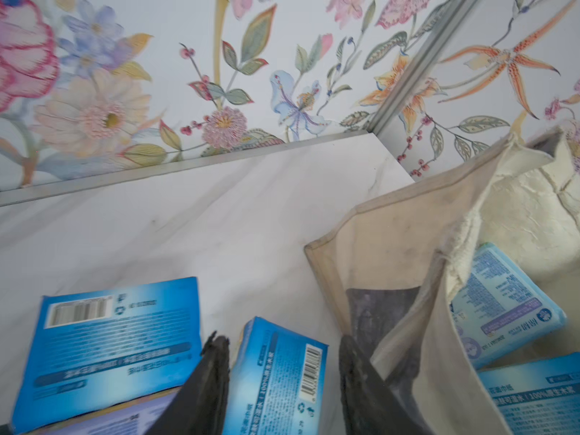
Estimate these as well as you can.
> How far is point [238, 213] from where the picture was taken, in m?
0.404 metres
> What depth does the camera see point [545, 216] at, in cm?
28.6 centimetres
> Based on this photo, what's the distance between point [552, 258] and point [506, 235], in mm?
52 millimetres
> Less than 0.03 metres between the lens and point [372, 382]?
no
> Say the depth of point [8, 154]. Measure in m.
0.295 metres
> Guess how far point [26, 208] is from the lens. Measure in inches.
11.8 inches
